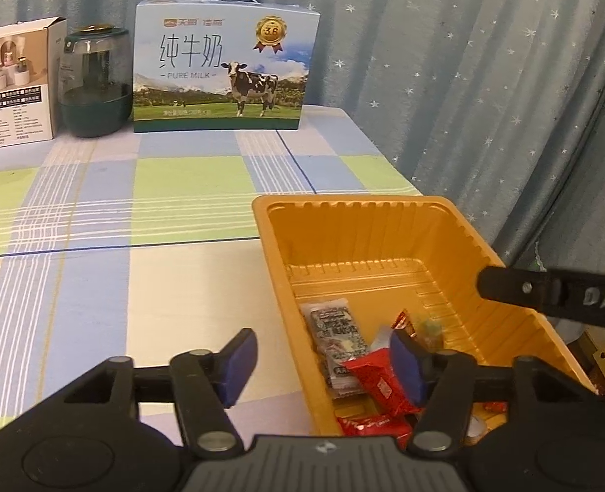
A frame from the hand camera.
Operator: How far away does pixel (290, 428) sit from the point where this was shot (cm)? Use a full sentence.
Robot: Looking through the camera, pixel (290, 428) is about 23.5 cm away.
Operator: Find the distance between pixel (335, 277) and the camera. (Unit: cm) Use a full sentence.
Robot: From the lens, pixel (335, 277) is about 35.5 cm away.
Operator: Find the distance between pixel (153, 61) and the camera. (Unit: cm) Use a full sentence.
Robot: The camera sees pixel (153, 61) at a depth of 45.9 cm.
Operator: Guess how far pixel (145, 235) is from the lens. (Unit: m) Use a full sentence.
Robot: Pixel (145, 235) lies at roughly 0.355 m from the camera.
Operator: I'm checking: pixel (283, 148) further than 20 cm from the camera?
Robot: yes
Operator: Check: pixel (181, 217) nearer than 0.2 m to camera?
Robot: no
